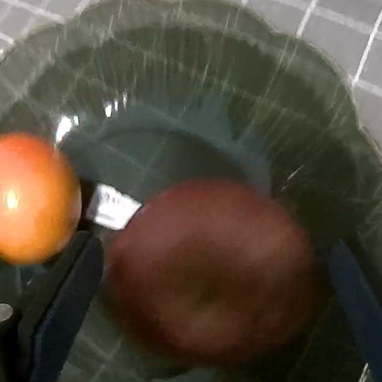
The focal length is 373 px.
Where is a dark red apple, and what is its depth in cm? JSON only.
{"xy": [213, 273], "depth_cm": 11.7}
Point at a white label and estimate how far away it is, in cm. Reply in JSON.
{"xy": [111, 207], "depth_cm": 19.3}
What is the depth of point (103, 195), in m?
0.196
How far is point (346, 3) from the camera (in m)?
0.206
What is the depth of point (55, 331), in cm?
7.3
